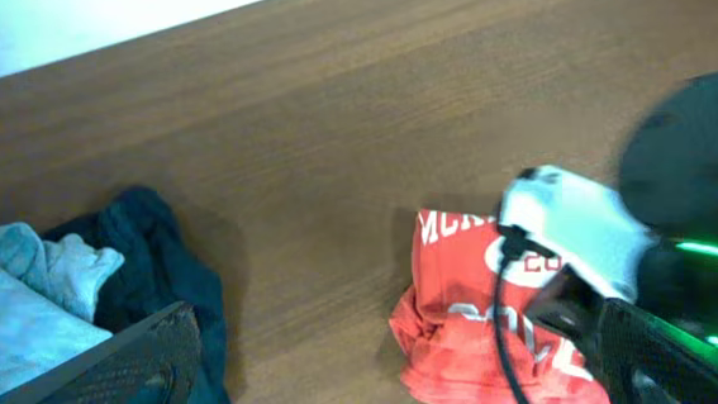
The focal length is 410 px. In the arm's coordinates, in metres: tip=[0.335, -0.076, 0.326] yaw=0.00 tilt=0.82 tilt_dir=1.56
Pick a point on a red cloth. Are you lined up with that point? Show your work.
Red cloth: pixel (441, 326)
Where the gripper would land, going straight down: (396, 331)
Offset right in the image ≈ 0.042 m
Offset up in the image ≈ 0.004 m
Image right, in the arm's axes = (cos(yaw), sin(yaw)) = (cos(0.00), sin(0.00)) = (1.000, 0.000)
Image up, in the arm's axes = (-sin(yaw), cos(yaw)) = (0.000, 1.000)
Move = offset right · image right + offset up · image up = 0.042 · (1.000, 0.000) + 0.004 · (0.000, 1.000) = (0.042, 0.004) m
New position = tip + move = (0.335, -0.076) + (0.042, 0.004) = (0.377, -0.072) m
Distance to move = √(0.042² + 0.004²) = 0.042 m
Lined up (within 0.02 m)? 0.042 ≥ 0.02, so no
